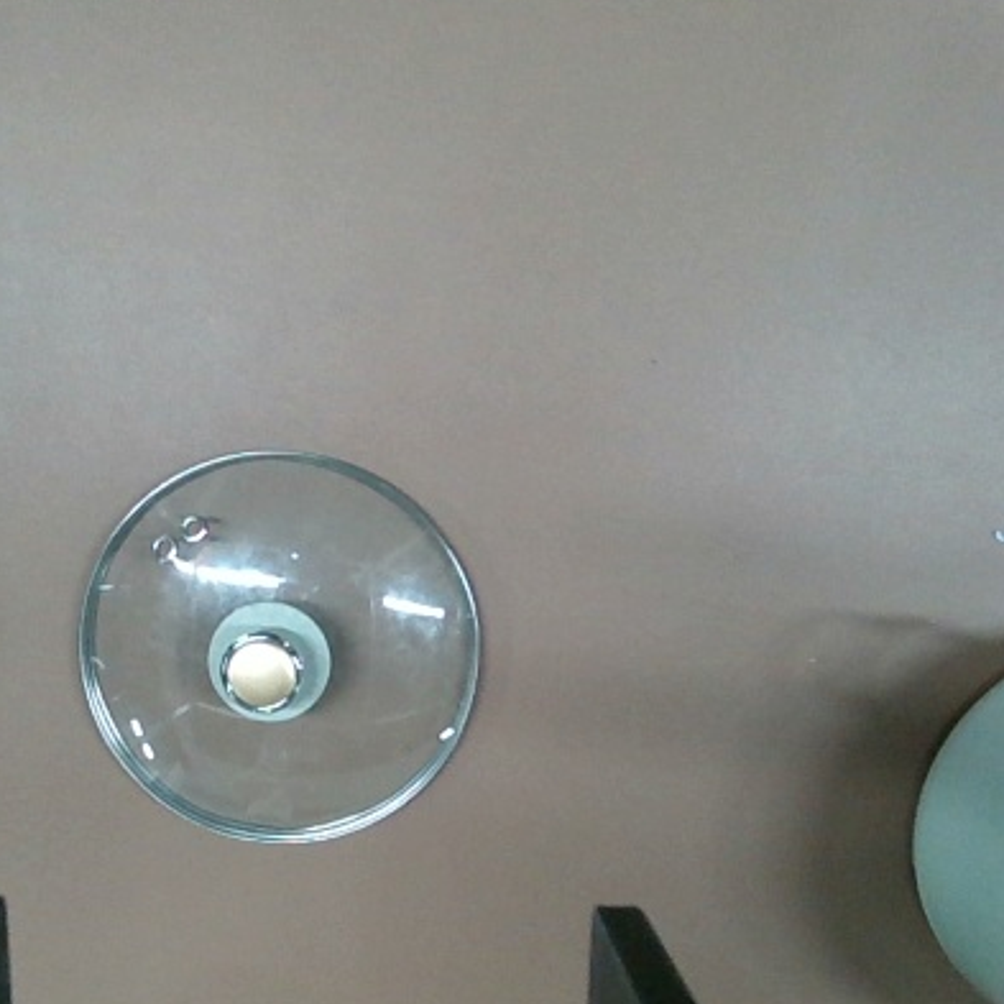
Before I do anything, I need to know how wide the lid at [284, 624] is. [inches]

around 9.5 inches

